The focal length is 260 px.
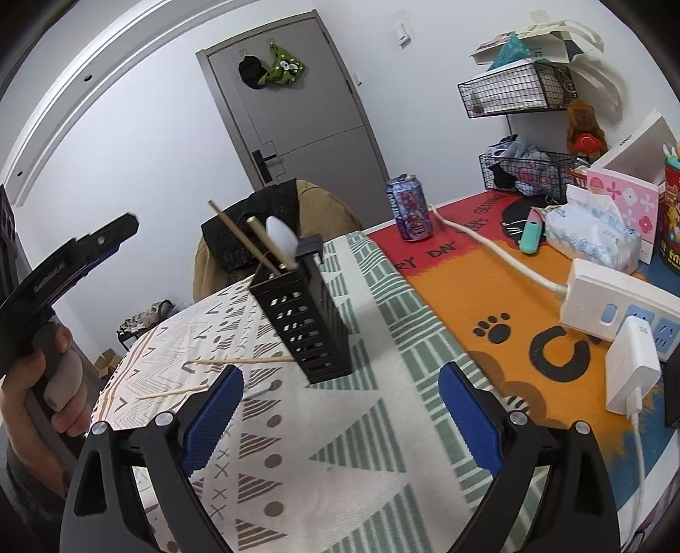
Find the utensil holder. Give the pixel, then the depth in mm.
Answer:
[304,323], 219 mm

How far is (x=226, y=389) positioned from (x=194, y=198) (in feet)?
6.020

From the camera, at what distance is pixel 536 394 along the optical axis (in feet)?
0.515

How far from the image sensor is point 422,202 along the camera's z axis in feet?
1.362

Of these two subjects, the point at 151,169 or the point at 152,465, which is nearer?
the point at 152,465

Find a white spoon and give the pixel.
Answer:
(280,238)

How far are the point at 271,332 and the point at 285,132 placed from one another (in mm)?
1563

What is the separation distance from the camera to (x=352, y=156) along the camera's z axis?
161.0cm

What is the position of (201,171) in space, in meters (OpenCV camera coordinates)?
(-0.926, -0.807, 1.439)

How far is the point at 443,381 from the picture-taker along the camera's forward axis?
0.343ft

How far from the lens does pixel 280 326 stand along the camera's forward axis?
0.717 feet

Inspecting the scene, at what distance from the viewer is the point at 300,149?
152.2cm

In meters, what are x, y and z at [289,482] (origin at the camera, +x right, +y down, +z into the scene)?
(-0.041, 0.153, 0.166)

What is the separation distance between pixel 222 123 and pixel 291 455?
6.005 feet

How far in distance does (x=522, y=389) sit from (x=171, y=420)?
235mm

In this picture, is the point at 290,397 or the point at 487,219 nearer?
the point at 290,397

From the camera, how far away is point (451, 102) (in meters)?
0.677

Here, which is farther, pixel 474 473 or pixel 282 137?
pixel 282 137

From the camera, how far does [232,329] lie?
407 mm
